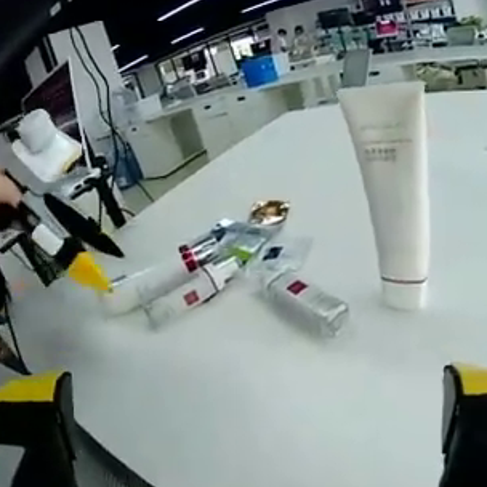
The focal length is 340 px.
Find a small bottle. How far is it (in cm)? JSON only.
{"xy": [213, 277], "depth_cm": 36.9}
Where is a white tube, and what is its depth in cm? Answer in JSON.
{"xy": [383, 114], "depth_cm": 20.7}
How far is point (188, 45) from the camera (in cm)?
515.6
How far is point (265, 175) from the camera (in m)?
0.682
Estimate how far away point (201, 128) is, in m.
3.217
